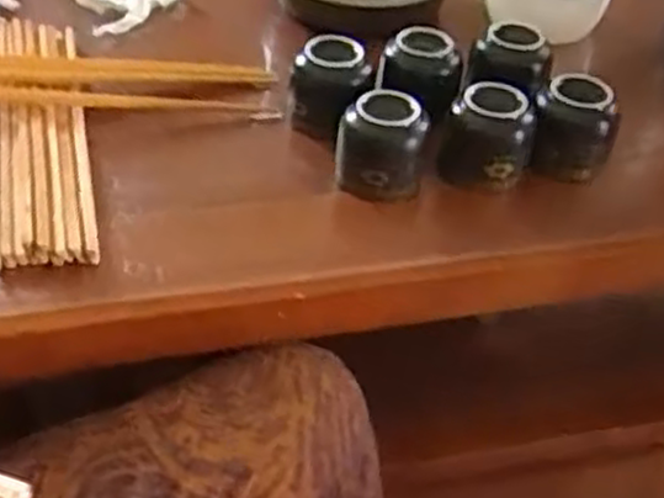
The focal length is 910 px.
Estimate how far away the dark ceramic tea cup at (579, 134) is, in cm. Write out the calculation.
Edge pixels: (574, 73), (574, 182)
Real span ≈ 6.6 cm
Apparent span = 182 - 73 = 109 px
Distance = focal length × real span / apparent span = 910 × 6.6 / 109 = 55.1 cm
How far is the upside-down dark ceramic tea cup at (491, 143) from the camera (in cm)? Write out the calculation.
Edge pixels: (485, 81), (485, 190)
Real span ≈ 6.5 cm
Apparent span = 190 - 81 = 109 px
Distance = focal length × real span / apparent span = 910 × 6.5 / 109 = 54.3 cm
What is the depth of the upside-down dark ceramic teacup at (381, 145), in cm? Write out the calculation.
Edge pixels: (381, 89), (381, 202)
Real span ≈ 6.6 cm
Apparent span = 202 - 89 = 113 px
Distance = focal length × real span / apparent span = 910 × 6.6 / 113 = 53.2 cm
